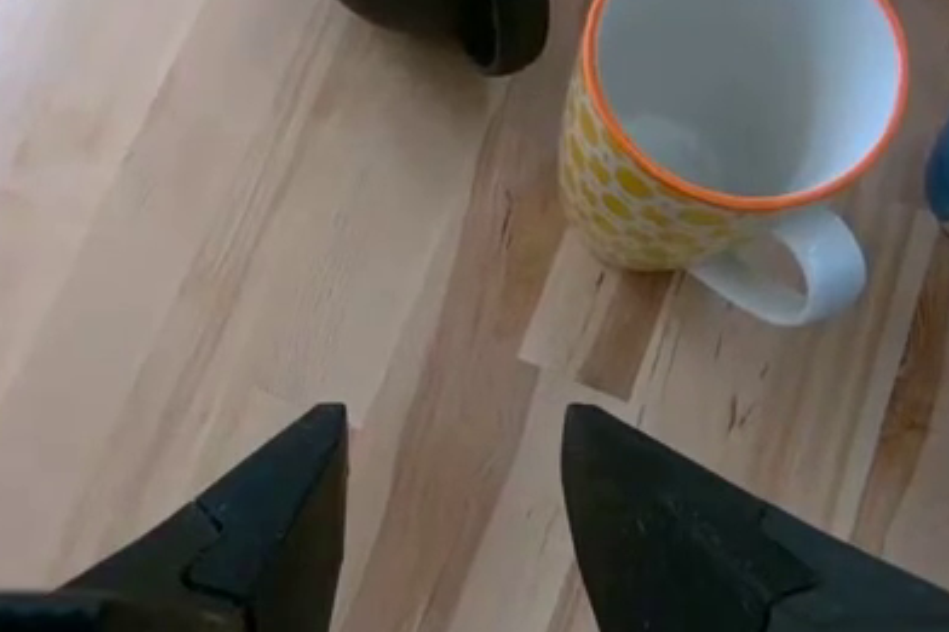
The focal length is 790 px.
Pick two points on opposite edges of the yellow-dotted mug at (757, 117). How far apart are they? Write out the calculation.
Real span ≈ 8.1 cm
Edge pixels: (575, 77), (884, 146)
Span in the image = √((884 - 575)² + (146 - 77)²) = 317 px
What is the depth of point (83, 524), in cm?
29.2
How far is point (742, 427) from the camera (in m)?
0.287
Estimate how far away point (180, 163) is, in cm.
32.1
